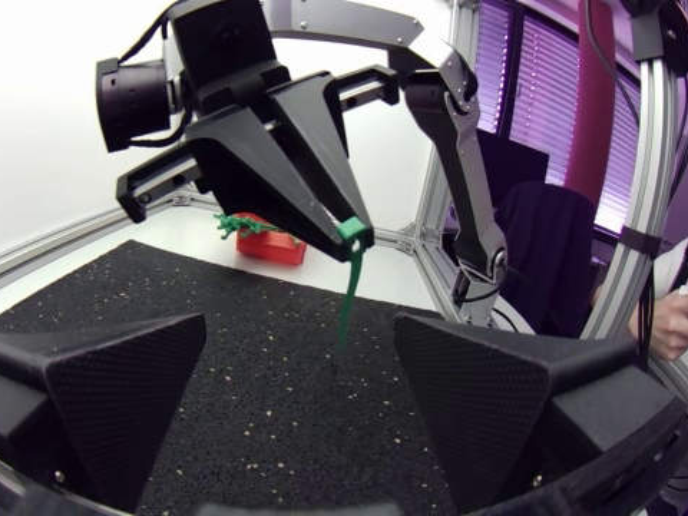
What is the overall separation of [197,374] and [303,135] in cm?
27.2

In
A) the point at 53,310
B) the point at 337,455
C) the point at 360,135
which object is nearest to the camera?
the point at 337,455

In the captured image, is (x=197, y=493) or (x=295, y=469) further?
(x=295, y=469)

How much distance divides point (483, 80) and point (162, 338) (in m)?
2.81

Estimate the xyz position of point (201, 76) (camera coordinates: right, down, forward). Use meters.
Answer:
(-0.067, -0.088, 0.129)

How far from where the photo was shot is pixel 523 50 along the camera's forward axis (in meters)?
2.06

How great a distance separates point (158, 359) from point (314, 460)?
0.22m

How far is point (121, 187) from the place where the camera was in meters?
0.13

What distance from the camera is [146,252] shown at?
496 millimetres

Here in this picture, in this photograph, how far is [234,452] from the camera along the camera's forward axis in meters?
0.22

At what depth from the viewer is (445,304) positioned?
54.4 centimetres

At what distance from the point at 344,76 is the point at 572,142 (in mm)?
2608

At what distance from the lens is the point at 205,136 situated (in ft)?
0.38

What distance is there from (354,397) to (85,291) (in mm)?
374

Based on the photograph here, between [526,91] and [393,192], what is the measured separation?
2321 mm

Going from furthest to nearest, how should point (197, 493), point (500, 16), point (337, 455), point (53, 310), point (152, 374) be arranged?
point (500, 16), point (53, 310), point (337, 455), point (197, 493), point (152, 374)

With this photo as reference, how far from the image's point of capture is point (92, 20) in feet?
1.11

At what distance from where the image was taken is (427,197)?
84.0cm

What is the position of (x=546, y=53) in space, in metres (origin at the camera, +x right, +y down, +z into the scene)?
(1.891, -1.719, 2.048)

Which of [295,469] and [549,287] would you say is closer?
[295,469]

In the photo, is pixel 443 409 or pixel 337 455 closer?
pixel 443 409

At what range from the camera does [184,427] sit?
0.738 ft

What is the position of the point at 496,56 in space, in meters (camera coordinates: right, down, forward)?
(1.325, -1.595, 2.092)
